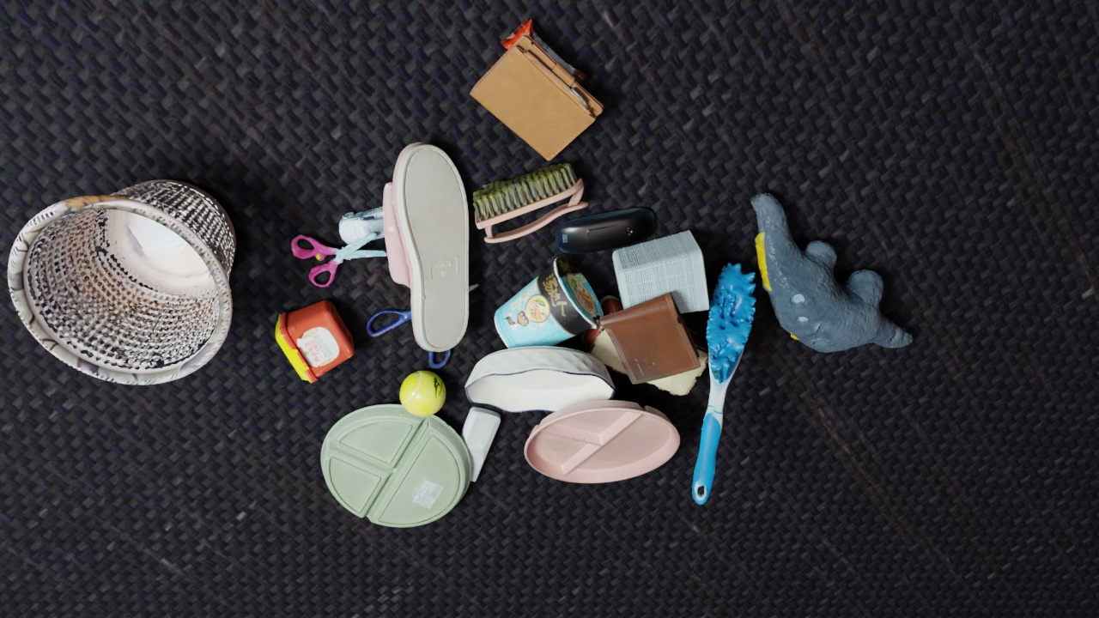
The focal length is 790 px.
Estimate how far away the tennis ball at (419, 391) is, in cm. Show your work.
Opposite edges: (398, 394), (446, 394)
Real size across the line of sight ≈ 6.8 cm
Size in the image = 446 - 398 = 48 px
Distance = focal length · real size / size in the image = 790 · 6.8 / 48 = 111.9 cm
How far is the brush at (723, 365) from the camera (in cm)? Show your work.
Opposite edges: (741, 266), (694, 500)
Real size across the line of sight ≈ 32.1 cm
Size in the image = √((741 - 694)² + (500 - 266)²) = 239 px
Distance = focal length · real size / size in the image = 790 · 32.1 / 239 = 106.1 cm
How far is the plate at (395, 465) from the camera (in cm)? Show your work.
Opposite edges: (321, 465), (471, 465)
Real size across the line of sight ≈ 22.7 cm
Size in the image = 471 - 321 = 150 px
Distance = focal length · real size / size in the image = 790 · 22.7 / 150 = 119.6 cm
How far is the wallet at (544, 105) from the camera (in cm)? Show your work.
Opposite edges: (495, 62), (579, 135)
Real size across the line of sight ≈ 13.5 cm
Size in the image = √((579 - 495)² + (135 - 62)²) = 111 px
Distance = focal length · real size / size in the image = 790 · 13.5 / 111 = 96.1 cm
